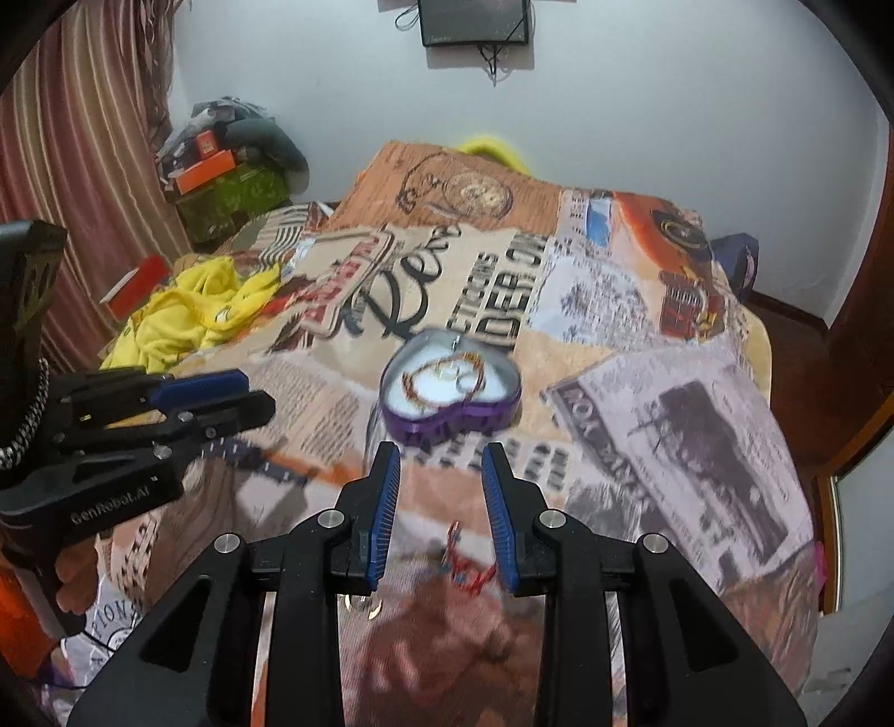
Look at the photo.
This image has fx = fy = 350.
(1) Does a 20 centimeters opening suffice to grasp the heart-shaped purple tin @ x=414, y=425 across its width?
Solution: Yep.
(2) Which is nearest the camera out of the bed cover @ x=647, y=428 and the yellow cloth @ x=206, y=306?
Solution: The bed cover.
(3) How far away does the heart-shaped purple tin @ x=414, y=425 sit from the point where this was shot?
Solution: 22.5 centimeters.
